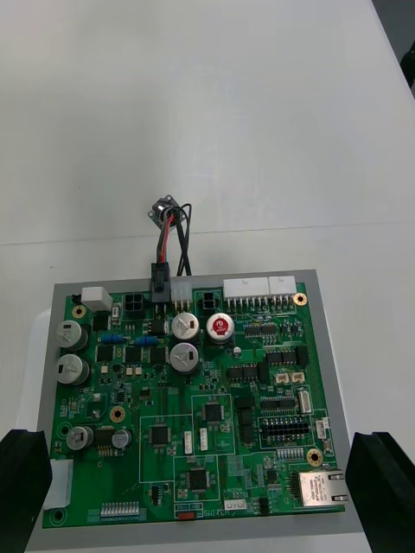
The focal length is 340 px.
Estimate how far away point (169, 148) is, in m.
0.493
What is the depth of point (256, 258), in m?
0.414
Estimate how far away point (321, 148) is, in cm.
48.8
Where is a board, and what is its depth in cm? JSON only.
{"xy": [246, 423], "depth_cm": 21.1}
